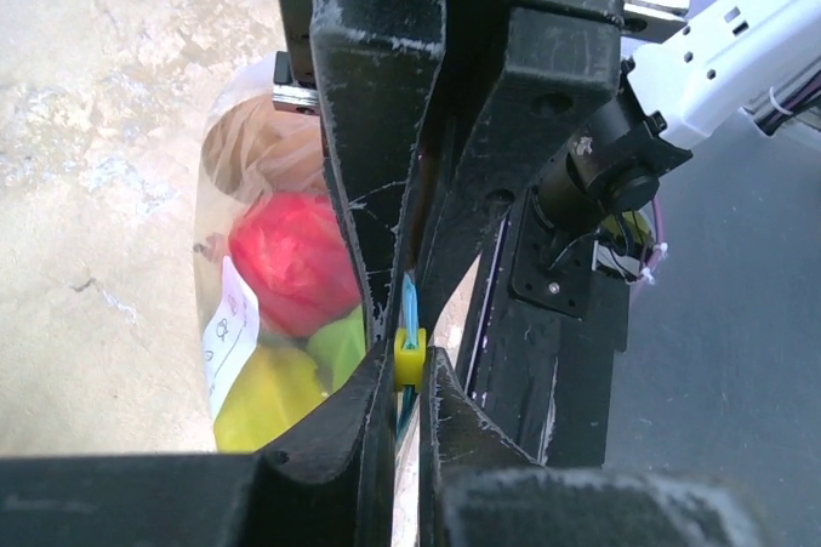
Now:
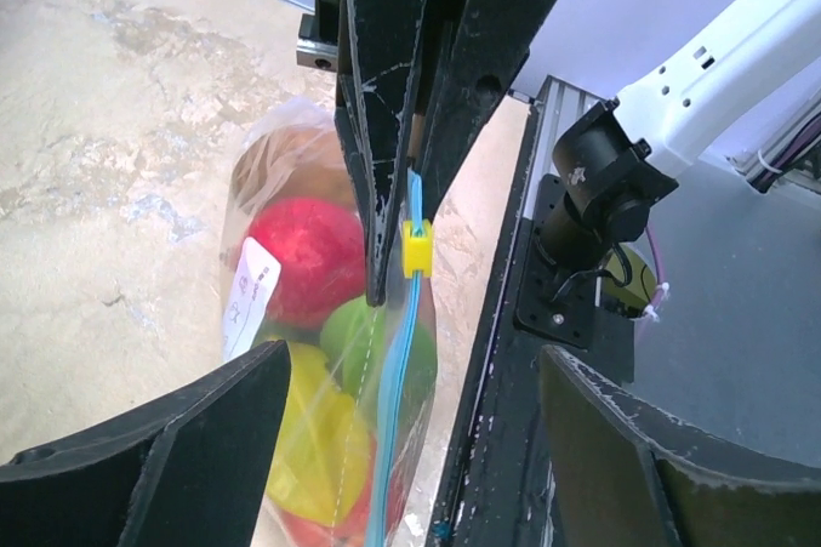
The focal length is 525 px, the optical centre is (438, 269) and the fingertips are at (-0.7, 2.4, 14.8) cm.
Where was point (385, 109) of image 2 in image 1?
[377, 224]
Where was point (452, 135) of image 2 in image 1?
[458, 244]
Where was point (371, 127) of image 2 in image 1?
[363, 241]
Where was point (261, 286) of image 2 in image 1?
[252, 310]
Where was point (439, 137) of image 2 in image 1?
[442, 247]
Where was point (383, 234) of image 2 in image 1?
[382, 334]
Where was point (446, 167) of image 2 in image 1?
[451, 273]
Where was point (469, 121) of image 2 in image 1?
[477, 231]
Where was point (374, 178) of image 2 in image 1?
[369, 287]
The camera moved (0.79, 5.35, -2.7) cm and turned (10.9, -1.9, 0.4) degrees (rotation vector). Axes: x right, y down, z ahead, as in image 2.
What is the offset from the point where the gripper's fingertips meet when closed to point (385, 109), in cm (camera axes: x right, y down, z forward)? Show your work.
In image 1: (377, 224)
Lens distortion: small
With the camera's turn undone = (377, 224) rotated by (-10.9, 1.9, -0.4) degrees = (395, 325)
Shift in y = 325 - 109 = 216 px
Pixels from centre = 325 - 269 = 56 px
Depth = (focal length * move down - pixels from centre * move ahead) / shift = (525 * 5.35 - 56 * (-2.7)) / 216 = (2808.75 - (-151.2)) / 216 = 2959.95 / 216 = 13.7 cm
Right of the camera = (x - centre x) * depth / focal length = (385 - 438) * 13.7 / 525 = -1.4 cm
Down from the camera = (y - centre y) * depth / focal length = (109 - 269) * 13.7 / 525 = -4.2 cm
Offset = (right, down, depth) - fingertips = (-1.4, -4.2, 13.7) - (-0.7, 2.4, 14.8) = (-0.7, -6.6, -1.1) cm
Between the fingers? no
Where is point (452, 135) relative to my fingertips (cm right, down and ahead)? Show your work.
In image 1: (458, 244)
Lens distortion: small
With the camera's turn undone = (458, 244) rotated by (-10.9, 1.9, -0.4) degrees = (476, 344)
Shift in y = 344 - 135 = 209 px
Pixels from centre = 344 - 269 = 75 px
Depth = (focal length * move down - pixels from centre * move ahead) / shift = (525 * 5.35 - 75 * (-2.7)) / 209 = (2808.75 - (-202.5)) / 209 = 3011.25 / 209 = 14.4 cm
Right of the camera = (x - centre x) * depth / focal length = (452 - 438) * 14.4 / 525 = 0.4 cm
Down from the camera = (y - centre y) * depth / focal length = (135 - 269) * 14.4 / 525 = -3.7 cm
Offset = (right, down, depth) - fingertips = (0.4, -3.7, 14.4) - (-0.7, 2.4, 14.8) = (1.1, -6.1, -0.4) cm
Between the fingers? no
